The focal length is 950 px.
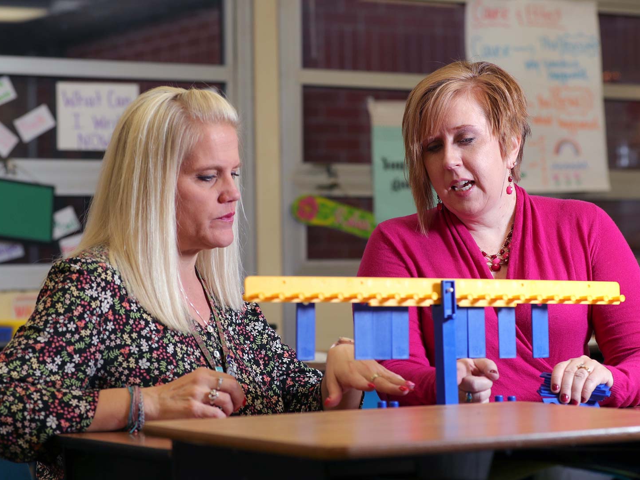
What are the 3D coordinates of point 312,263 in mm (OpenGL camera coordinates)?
(-34, -108, -4371)

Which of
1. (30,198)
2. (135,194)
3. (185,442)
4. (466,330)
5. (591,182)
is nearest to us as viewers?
(185,442)

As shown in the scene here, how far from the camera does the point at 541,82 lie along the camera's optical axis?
4.67 meters

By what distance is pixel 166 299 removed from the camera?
152cm

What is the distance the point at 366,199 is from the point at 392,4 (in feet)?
3.15

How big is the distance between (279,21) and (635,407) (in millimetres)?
3171

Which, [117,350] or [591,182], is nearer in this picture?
[117,350]

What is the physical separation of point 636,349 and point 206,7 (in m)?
3.15

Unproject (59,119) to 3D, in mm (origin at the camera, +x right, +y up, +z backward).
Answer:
(-1099, 509, -4031)

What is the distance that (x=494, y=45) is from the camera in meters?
4.58

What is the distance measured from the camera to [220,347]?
1.60m

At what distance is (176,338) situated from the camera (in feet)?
4.97

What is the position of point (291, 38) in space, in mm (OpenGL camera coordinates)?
(-131, 923, -4339)

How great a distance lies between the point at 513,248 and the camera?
171cm

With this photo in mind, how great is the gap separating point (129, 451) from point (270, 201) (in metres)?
3.13

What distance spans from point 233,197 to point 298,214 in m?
2.73

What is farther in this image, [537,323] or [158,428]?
[537,323]

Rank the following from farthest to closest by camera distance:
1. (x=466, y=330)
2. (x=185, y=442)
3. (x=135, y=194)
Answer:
1. (x=135, y=194)
2. (x=466, y=330)
3. (x=185, y=442)

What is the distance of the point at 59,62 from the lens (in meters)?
4.03

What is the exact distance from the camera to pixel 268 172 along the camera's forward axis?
14.1 feet

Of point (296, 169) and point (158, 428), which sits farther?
point (296, 169)

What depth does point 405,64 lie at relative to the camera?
15.0 feet

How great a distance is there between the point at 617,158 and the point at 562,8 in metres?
0.82
